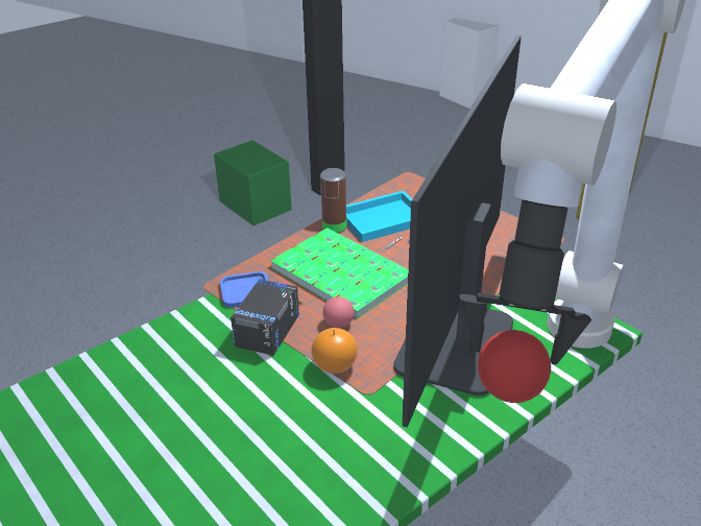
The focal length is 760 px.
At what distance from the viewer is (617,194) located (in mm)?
1139

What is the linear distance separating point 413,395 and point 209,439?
13.32 inches

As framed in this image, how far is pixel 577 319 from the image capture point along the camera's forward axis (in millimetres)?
798

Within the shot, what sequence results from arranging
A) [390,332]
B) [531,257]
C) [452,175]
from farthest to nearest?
1. [390,332]
2. [452,175]
3. [531,257]

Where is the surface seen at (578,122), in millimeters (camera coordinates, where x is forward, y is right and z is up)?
(728, 221, 136)

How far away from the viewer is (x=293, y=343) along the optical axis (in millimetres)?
1340

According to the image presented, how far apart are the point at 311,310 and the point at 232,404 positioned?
0.263 metres

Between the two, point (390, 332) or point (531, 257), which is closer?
point (531, 257)

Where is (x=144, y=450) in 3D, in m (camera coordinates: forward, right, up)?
(1.151, -0.311, -0.283)

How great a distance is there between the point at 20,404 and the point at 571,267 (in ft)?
3.066

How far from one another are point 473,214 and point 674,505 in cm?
131.2

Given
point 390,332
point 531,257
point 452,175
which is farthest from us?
point 390,332

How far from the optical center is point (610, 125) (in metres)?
0.765

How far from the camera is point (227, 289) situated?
4.808ft

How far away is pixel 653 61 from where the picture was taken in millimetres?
1001

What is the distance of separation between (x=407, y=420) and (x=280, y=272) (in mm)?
552

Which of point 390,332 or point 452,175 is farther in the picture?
point 390,332

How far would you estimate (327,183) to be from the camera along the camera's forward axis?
1556mm

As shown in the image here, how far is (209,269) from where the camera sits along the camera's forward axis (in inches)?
114.71

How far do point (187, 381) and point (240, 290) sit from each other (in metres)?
0.248

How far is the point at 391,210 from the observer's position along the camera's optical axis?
5.565ft

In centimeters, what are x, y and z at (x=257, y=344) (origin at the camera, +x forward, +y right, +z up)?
(131.3, -16.2, -14.2)
